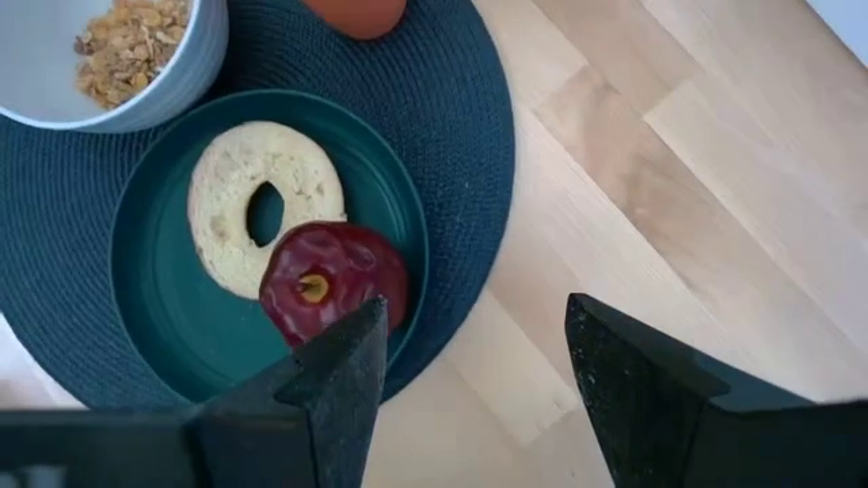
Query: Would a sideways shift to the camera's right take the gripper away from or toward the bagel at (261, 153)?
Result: away from
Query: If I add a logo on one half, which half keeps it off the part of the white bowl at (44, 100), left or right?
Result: right
